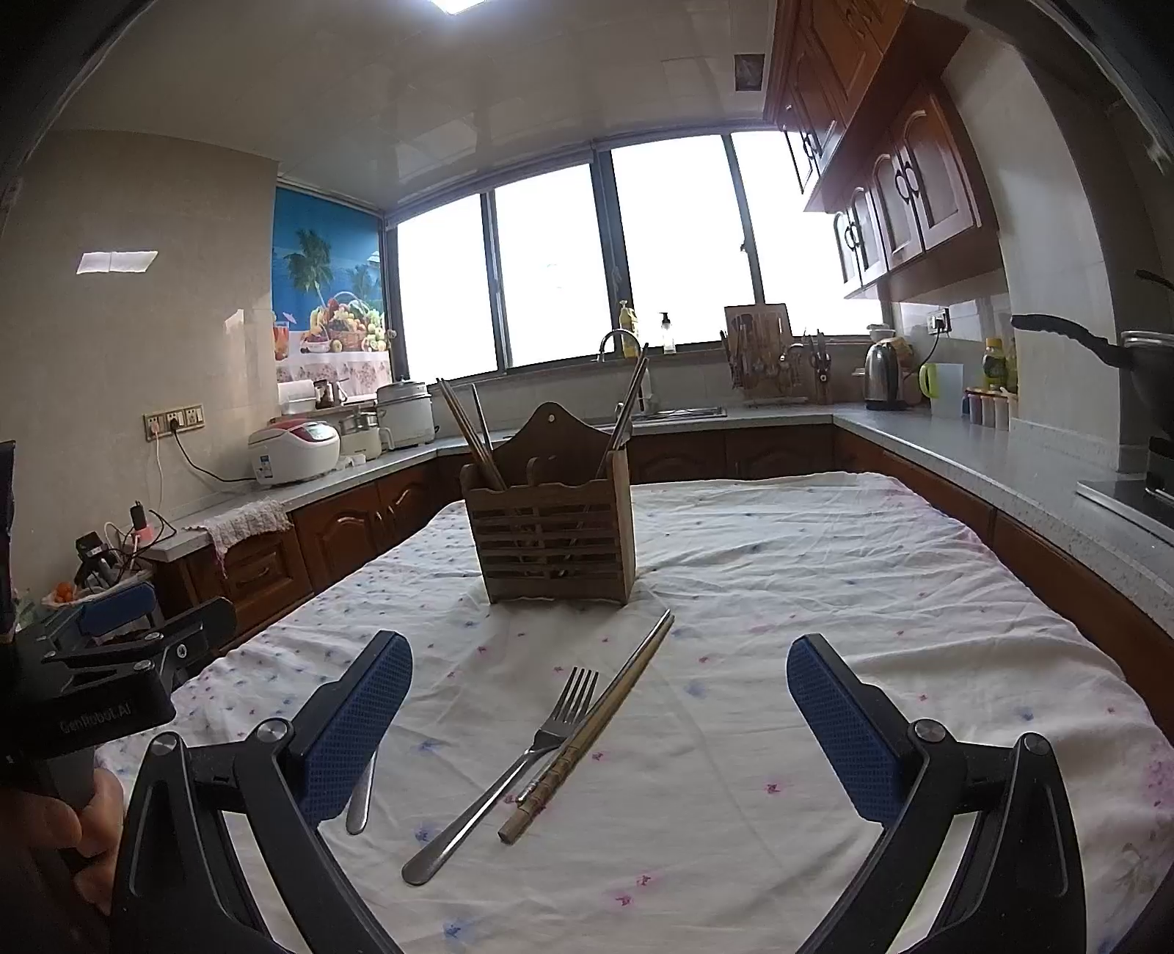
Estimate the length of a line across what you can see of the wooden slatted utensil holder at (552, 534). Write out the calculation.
True span ~ 19.2 cm
Edge pixels: (539, 406), (553, 598)
Span in pixels = sqrt((553 - 539)**2 + (598 - 406)**2) = 193 px
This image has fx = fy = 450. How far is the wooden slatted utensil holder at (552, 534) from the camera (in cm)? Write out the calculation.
Depth = focal length * true span / span in pixels = 450 * 19.2 / 193 = 44.8 cm
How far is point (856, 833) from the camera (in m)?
0.14
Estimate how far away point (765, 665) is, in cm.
28.5
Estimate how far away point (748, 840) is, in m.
0.15
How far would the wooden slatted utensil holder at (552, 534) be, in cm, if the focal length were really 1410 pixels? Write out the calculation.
Depth = focal length * true span / span in pixels = 1410 * 19.2 / 193 = 140.3 cm
